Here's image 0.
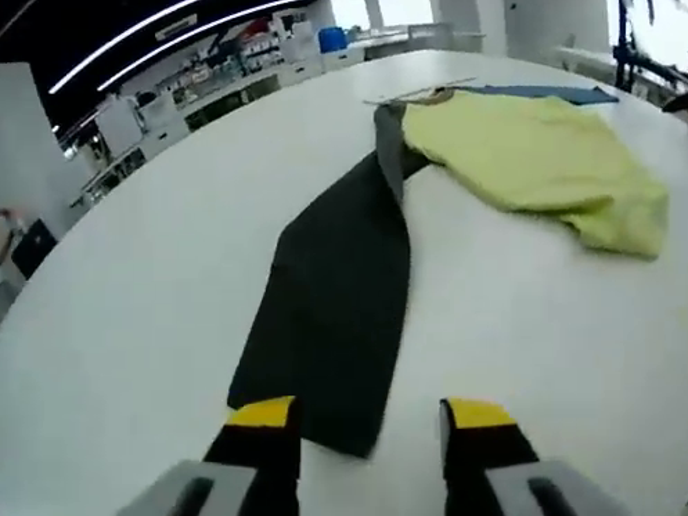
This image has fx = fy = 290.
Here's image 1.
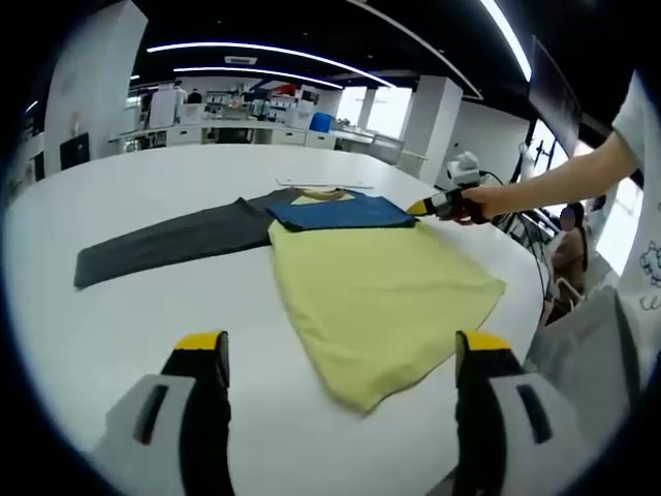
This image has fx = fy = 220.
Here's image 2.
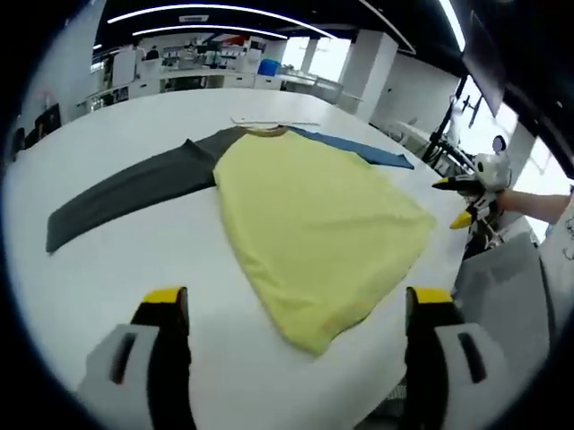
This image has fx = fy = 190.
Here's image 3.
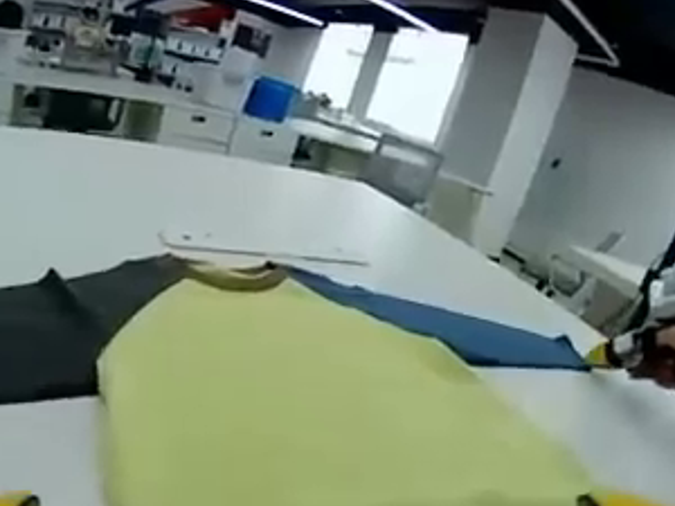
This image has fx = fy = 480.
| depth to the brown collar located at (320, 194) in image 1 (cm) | 48.4 |
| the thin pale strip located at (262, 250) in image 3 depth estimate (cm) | 59.5 |
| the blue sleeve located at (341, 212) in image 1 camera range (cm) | 43.2 |
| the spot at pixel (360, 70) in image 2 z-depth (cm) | 331.0 |
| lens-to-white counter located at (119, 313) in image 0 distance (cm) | 24.3 |
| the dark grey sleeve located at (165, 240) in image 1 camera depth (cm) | 23.9 |
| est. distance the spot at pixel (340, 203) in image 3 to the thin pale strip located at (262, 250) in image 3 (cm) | 46.3 |
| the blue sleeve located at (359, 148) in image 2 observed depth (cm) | 52.1 |
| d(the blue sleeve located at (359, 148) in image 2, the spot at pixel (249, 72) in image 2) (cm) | 233.1 |
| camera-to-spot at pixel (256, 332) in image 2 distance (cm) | 13.4 |
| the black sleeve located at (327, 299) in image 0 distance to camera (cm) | 18.5 |
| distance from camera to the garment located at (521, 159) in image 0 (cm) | 23.6 |
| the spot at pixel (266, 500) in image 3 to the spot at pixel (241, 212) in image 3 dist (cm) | 54.7 |
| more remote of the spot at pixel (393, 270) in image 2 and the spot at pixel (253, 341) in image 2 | spot at pixel (393, 270) in image 2 |
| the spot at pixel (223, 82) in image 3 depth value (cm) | 251.3 |
